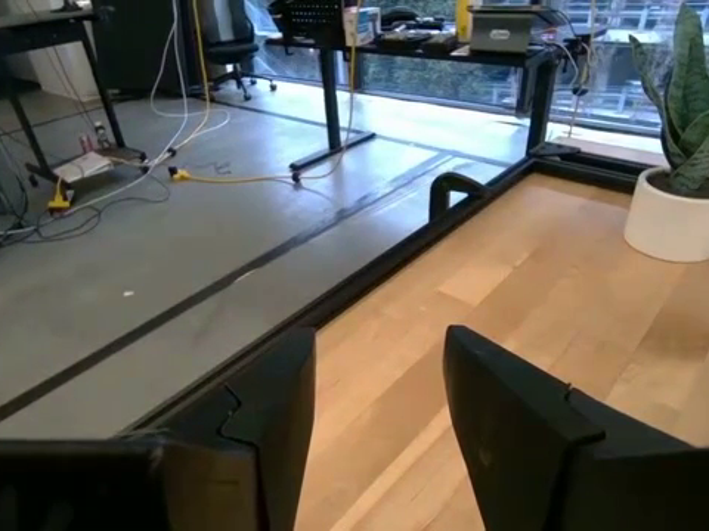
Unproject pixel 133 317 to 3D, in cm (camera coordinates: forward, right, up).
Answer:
(191.0, -90.2, -21.3)

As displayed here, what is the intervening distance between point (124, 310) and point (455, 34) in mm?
1861

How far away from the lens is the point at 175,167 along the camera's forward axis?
3.255m

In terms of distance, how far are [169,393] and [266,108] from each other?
3301 mm

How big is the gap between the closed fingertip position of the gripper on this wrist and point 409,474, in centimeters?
26.8

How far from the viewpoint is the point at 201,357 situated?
1.699 metres

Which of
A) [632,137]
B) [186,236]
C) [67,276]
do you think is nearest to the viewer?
[67,276]

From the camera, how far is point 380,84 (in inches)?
159.93

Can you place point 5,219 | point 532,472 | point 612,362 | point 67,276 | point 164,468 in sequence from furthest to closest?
point 5,219, point 67,276, point 612,362, point 532,472, point 164,468

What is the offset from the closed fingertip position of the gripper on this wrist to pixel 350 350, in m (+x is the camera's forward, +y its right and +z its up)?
(0.340, -0.010, -0.060)

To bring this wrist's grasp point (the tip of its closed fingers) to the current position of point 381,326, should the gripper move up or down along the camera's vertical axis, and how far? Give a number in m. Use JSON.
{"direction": "down", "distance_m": 0.041}

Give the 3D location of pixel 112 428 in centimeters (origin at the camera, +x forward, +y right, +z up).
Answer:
(144.1, -75.0, -50.5)

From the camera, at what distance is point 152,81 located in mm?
4108

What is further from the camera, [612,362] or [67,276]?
[67,276]

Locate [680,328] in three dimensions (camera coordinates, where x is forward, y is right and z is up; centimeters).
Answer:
(45.4, 30.4, -5.9)

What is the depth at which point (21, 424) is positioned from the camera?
1.464m

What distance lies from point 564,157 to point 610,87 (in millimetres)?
2890

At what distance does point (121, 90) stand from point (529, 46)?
3698mm

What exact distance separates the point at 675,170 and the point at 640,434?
57.3cm

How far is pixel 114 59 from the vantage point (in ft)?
12.744

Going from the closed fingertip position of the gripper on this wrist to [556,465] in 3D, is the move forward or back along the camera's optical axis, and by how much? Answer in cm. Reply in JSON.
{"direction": "back", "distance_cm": 4.8}

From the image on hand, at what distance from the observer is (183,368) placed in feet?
5.419

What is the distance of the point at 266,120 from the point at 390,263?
147.24 inches

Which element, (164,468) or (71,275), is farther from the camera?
(71,275)

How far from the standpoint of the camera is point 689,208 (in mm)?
507

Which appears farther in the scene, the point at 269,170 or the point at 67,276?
the point at 269,170

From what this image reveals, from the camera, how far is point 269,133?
12.148ft
